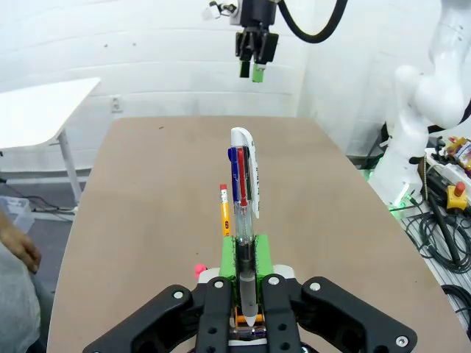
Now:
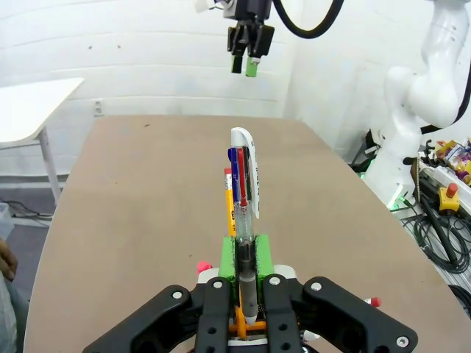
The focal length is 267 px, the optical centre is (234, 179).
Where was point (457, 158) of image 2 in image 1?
[467, 156]
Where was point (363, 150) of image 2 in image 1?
[378, 143]
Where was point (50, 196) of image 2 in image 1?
[69, 191]
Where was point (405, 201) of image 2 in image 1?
[411, 199]
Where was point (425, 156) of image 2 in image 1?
[436, 152]
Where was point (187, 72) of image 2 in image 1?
[202, 68]
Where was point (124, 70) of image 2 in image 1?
[140, 67]
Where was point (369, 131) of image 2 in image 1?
[385, 124]
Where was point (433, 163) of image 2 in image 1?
[443, 160]
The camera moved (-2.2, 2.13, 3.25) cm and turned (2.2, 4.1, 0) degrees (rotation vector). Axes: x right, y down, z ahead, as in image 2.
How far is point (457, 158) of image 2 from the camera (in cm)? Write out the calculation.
Same point in image 1: (467, 156)
Lens distortion: too large to triangulate
Depth ≈ 77.2 cm
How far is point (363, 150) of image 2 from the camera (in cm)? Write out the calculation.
Same point in image 1: (378, 143)
Lens distortion: too large to triangulate
Depth ≈ 208.8 cm
